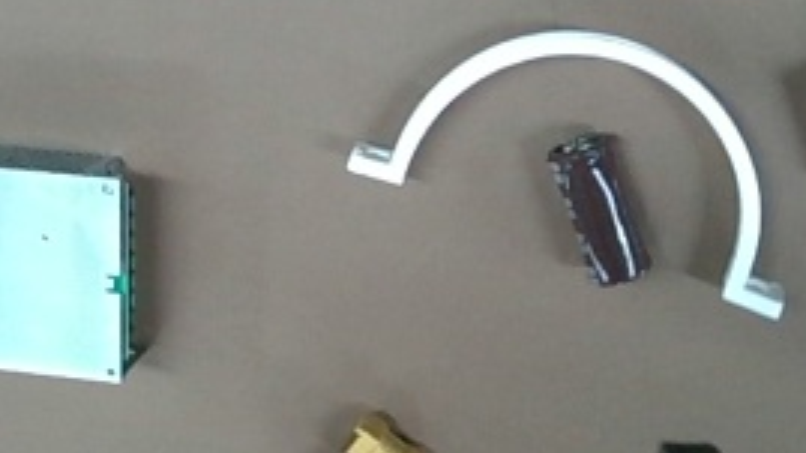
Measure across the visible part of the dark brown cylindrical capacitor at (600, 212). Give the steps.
Actual size ≈ 6.5 cm
Opposite edges: (578, 139), (622, 283)
Apparent size = √((622 - 578)² + (283 - 139)²) = 151 px
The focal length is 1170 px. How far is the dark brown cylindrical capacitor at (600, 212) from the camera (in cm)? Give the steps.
Depth = focal length · actual size / apparent size = 1170 · 6.5 / 151 = 50.4 cm
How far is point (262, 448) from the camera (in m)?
0.573
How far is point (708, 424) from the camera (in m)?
0.538
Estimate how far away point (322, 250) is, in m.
0.550
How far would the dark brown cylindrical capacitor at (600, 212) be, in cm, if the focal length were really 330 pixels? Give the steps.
Depth = focal length · actual size / apparent size = 330 · 6.5 / 151 = 14.2 cm
